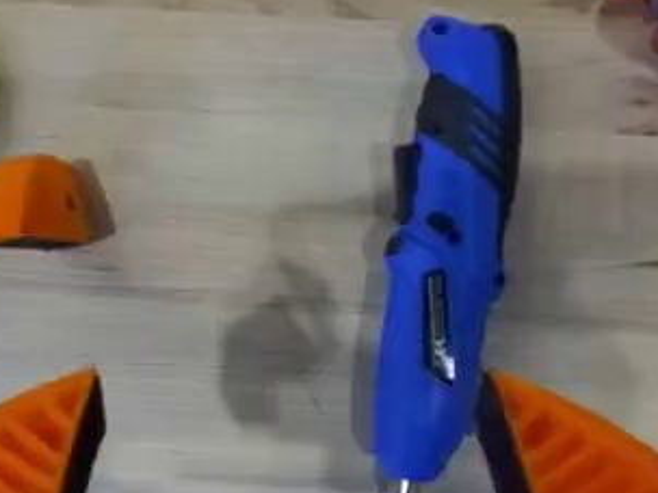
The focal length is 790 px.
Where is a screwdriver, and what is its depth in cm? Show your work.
Pixel: (446, 267)
Edge pixels: (383, 261), (503, 276)
Span in the image = √((503 − 383)² + (276 − 261)²) = 121 px
Actual span ≈ 5.3 cm
Distance from the camera = focal length × actual span ÷ span in the image = 790 × 5.3 ÷ 121 = 34.6 cm
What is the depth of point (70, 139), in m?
0.381
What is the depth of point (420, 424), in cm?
34.6
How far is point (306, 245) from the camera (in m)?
0.382
